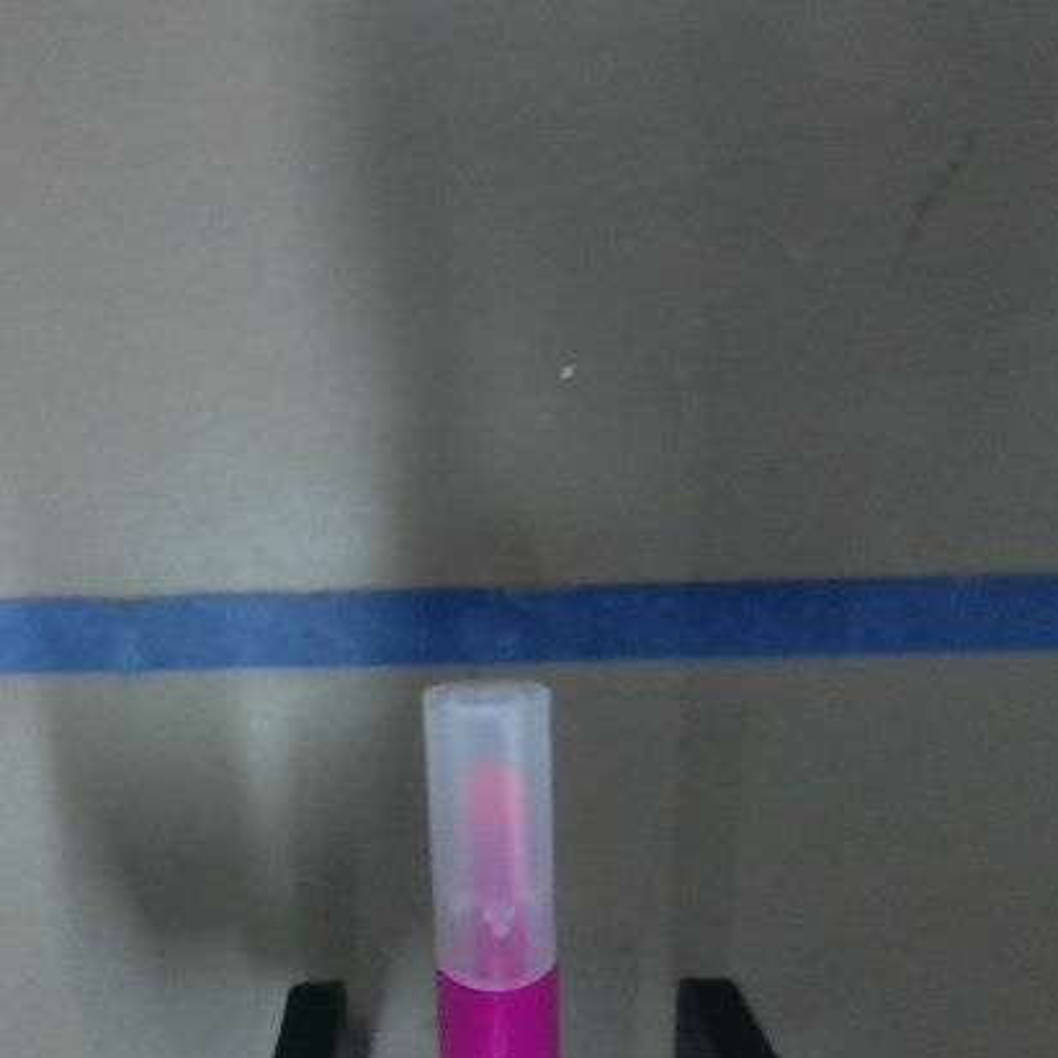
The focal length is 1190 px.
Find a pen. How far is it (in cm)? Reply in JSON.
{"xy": [482, 727], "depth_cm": 14.8}
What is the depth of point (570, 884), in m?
0.161
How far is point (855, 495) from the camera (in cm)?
15.0
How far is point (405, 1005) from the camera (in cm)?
16.4
